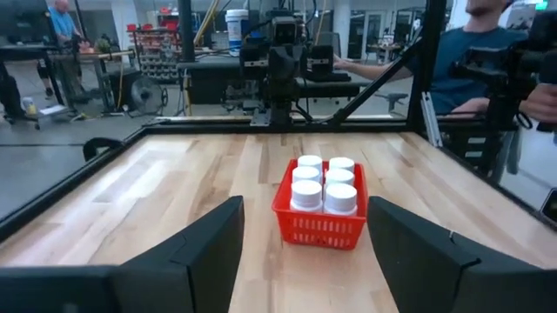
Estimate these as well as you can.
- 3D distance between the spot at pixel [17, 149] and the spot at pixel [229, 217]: 113.0 in.
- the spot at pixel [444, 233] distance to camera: 2.9 in.
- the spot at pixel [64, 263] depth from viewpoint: 11.3 in.
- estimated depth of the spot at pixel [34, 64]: 120.9 in.
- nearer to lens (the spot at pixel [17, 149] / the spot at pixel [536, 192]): The spot at pixel [536, 192].
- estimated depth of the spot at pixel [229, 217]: 3.3 in.
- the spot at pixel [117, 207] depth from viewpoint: 14.5 in.
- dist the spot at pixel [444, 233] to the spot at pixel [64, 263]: 13.9 in.
